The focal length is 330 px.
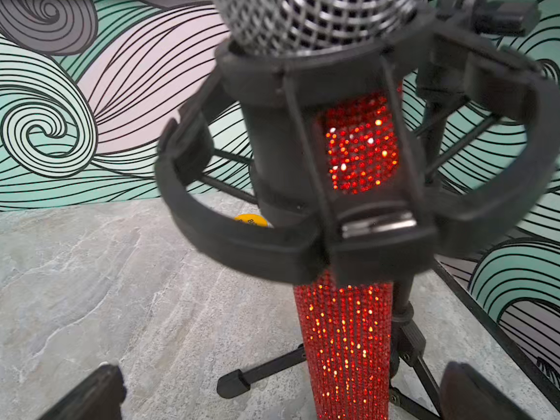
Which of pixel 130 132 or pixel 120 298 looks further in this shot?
pixel 130 132

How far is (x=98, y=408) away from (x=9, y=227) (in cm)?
41.1

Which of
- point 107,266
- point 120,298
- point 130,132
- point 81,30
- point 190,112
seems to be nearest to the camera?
point 190,112

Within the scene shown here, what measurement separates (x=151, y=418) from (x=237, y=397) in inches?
2.23

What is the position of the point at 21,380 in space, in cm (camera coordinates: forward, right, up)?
(23.7, -18.5, -11.3)

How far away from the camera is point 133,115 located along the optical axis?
449 millimetres

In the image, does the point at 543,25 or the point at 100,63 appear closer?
the point at 543,25

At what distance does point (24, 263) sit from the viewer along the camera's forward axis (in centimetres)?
33.7

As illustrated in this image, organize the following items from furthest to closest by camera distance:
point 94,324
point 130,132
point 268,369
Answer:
point 130,132
point 94,324
point 268,369

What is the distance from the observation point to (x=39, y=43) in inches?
15.15

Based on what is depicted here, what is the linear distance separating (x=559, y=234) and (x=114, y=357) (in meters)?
0.383

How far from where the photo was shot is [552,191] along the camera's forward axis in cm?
29.1

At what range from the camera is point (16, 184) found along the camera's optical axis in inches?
17.48

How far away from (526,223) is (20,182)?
0.607 metres

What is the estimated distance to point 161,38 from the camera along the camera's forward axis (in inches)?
16.33

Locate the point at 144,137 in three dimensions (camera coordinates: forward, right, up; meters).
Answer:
(0.464, -0.195, 0.098)

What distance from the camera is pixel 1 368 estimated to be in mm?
244

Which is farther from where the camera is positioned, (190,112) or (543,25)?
(543,25)

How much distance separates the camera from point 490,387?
0.084 metres

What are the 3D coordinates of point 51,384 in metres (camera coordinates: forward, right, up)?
(0.235, -0.162, -0.115)

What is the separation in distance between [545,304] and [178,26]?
495 mm

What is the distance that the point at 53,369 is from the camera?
0.805 feet

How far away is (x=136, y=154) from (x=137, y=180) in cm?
3.6
